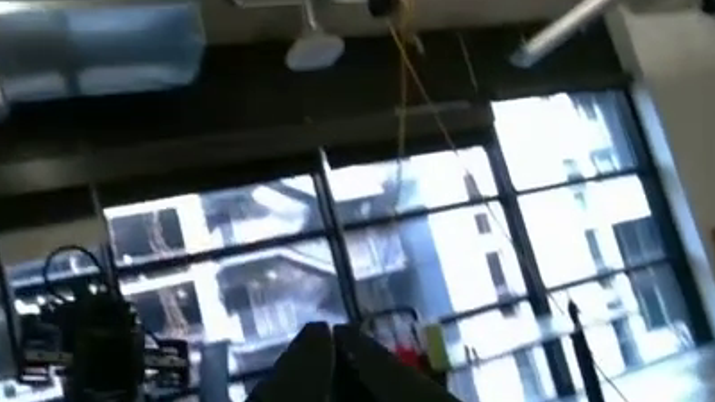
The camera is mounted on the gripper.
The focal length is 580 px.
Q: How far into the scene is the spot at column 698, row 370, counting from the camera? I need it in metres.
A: roughly 4.357 metres
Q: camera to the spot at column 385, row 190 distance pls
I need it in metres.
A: roughly 4.165 metres
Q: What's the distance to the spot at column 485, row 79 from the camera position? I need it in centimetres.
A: roughly 465.9 centimetres
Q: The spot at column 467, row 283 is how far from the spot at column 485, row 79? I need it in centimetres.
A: roughly 158.1 centimetres
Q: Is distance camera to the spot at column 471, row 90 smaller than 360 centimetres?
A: no
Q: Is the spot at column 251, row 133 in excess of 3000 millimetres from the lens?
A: yes
